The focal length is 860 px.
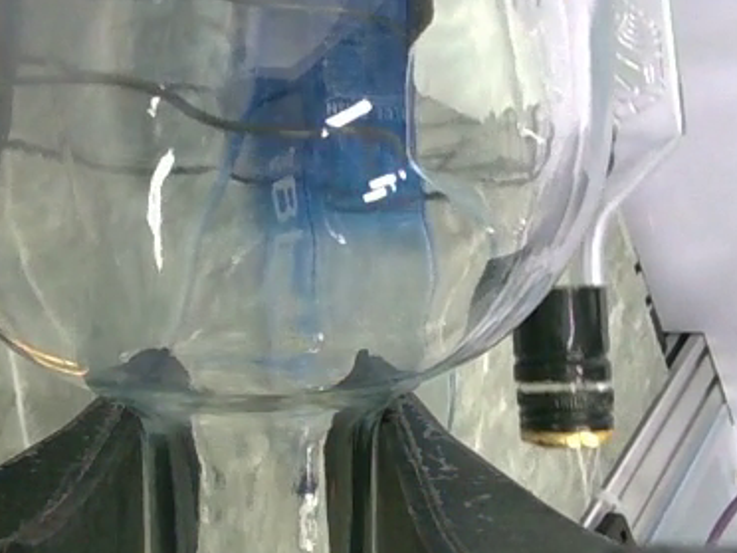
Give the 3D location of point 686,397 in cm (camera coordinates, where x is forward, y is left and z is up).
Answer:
(68.2, -24.6, -9.4)

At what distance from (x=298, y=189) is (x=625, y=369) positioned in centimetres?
56.3

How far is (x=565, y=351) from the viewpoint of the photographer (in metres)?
0.259

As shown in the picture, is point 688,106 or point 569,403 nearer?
point 569,403

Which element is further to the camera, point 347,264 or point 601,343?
point 601,343

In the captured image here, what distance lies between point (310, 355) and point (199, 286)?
0.015 metres

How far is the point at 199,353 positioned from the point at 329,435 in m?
0.027

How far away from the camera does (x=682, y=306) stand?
705mm

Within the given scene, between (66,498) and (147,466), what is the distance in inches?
1.06

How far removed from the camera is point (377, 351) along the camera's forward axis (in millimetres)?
102

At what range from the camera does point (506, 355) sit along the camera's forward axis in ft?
1.674

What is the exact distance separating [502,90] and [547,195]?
15 mm

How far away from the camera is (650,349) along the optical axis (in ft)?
2.128

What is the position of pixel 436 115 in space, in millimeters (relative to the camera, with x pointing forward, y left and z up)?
(98, -8, 18)

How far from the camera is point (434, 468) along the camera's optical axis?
0.314 ft

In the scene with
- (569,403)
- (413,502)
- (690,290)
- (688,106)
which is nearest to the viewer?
(413,502)

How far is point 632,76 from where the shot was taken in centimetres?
25.3

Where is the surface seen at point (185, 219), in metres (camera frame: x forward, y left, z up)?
(0.094, 0.021, 0.006)

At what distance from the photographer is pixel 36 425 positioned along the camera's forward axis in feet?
0.991

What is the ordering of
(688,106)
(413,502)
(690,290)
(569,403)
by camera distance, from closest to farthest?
1. (413,502)
2. (569,403)
3. (688,106)
4. (690,290)

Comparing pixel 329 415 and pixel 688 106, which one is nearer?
pixel 329 415

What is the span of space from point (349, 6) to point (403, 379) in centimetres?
4.5

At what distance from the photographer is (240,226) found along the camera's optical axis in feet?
0.310
